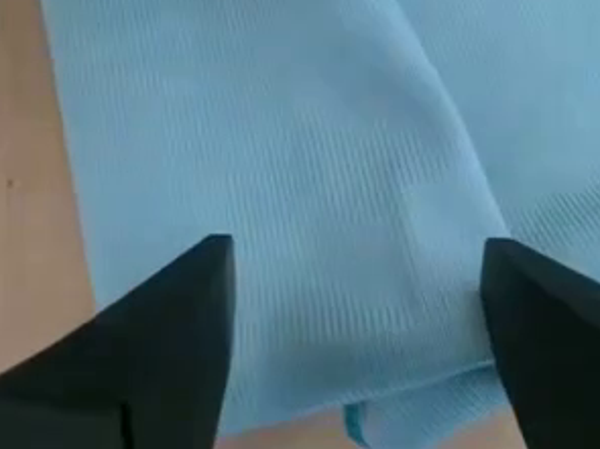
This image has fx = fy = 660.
[request] The surface at x=326, y=198 or the surface at x=519, y=250, farther from camera?
[reply] The surface at x=326, y=198
[request] What's the range from the camera to the surface at x=462, y=387? In inches, please.
[reply] Approximately 4.8 inches
[request] Tell me the distance between the camera and the surface at x=312, y=122. In inches, please.
[reply] Approximately 5.1 inches
[request] Compute the depth of the surface at x=387, y=226 in camera coordinates. In inches, please.
[reply] Approximately 4.8 inches
[request] Distance from the surface at x=312, y=122 to the surface at x=519, y=250? In inches, please.
[reply] Approximately 2.0 inches
[request] The surface at x=326, y=198 to the surface at x=389, y=332, how far? In inches, please.
[reply] Approximately 1.1 inches
[request] How long would a straight line from the surface at x=387, y=226 to the surface at x=462, y=387 be? In inches, please.
[reply] Approximately 1.3 inches
[request] how far away is the surface at x=212, y=214 from the camera in this shot
In inches, please.
[reply] Approximately 5.0 inches
